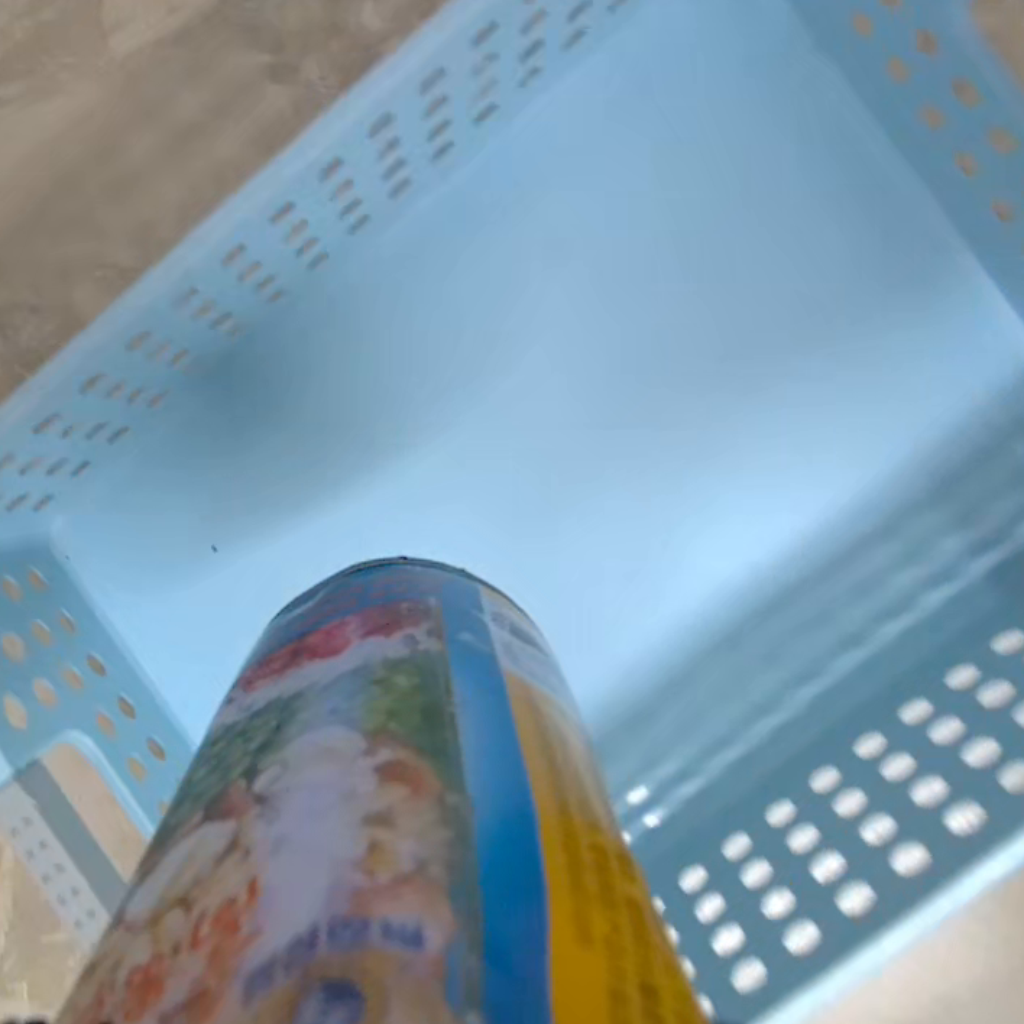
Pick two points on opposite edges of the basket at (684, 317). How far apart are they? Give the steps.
Real size ~ 21.6 cm
Opposite edges: (342, 98), (951, 908)
Size in pixels = sqrt((951 - 342)**2 + (908 - 98)**2) = 1013 px
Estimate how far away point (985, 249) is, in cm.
27.3
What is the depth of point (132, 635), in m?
0.31
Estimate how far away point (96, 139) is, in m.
0.30
